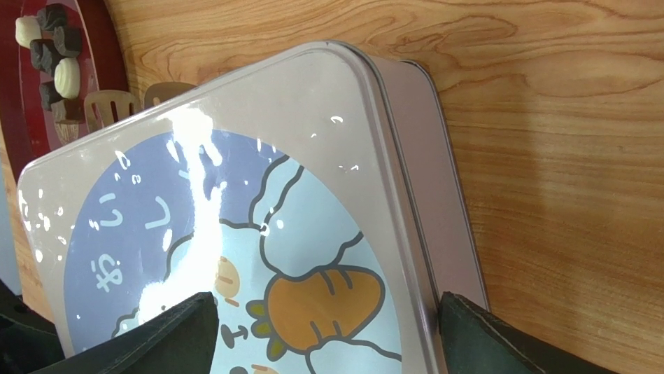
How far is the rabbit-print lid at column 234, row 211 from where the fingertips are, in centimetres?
5
